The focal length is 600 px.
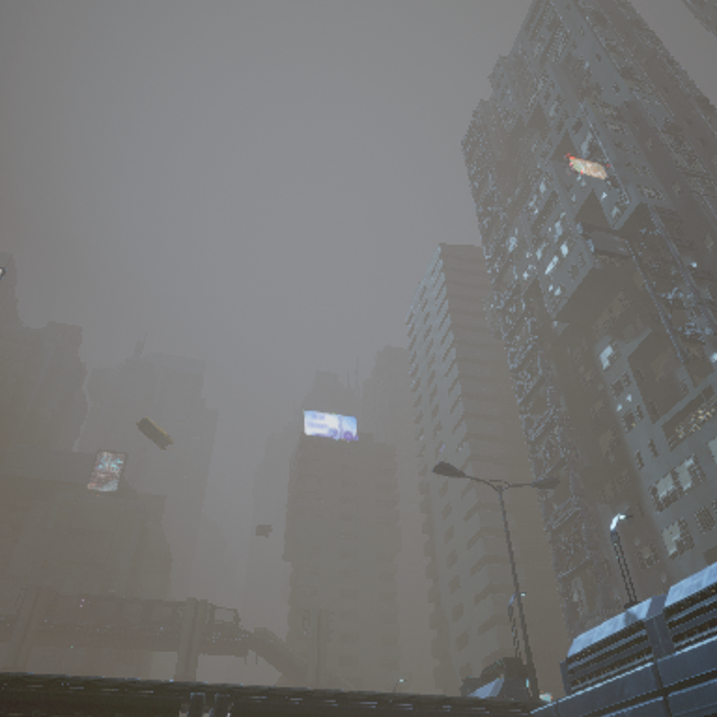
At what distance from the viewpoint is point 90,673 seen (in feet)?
236

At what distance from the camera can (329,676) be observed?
220ft

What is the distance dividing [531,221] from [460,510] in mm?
33337

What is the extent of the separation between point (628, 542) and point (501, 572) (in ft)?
71.5

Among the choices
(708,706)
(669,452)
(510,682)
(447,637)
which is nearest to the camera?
(708,706)

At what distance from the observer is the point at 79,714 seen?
20198 millimetres

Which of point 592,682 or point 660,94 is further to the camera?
point 660,94

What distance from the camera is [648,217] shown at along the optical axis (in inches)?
1666

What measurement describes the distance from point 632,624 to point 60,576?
74.0m

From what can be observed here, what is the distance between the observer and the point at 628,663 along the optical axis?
20029 millimetres

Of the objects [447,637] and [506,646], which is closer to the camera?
[506,646]

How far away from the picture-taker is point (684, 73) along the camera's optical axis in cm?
5740

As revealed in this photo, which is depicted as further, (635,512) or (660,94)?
(660,94)

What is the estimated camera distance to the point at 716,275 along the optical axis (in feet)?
123

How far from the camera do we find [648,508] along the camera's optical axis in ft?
130

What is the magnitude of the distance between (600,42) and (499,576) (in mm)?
52648

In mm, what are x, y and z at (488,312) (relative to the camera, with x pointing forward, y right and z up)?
(67279, 14626, 5109)

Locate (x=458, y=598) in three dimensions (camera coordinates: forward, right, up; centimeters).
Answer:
(6579, 1109, -2656)

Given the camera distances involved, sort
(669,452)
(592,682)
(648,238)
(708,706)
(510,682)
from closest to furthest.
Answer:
(708,706) → (592,682) → (510,682) → (669,452) → (648,238)

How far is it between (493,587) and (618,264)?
34085mm

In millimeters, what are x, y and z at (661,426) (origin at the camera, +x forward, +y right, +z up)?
(39901, 20262, -4562)

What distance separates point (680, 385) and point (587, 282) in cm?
1063

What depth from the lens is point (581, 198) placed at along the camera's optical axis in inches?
1925
